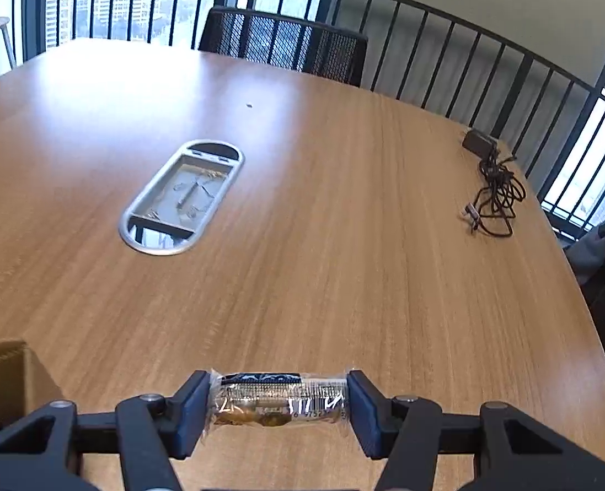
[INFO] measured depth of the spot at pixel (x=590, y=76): 146cm
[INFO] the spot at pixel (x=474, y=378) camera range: 37cm
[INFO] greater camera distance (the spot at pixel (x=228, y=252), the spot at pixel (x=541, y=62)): the spot at pixel (x=541, y=62)
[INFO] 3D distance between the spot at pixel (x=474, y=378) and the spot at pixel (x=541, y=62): 167cm
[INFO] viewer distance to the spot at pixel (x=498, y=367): 39cm
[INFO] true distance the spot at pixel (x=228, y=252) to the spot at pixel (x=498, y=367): 31cm
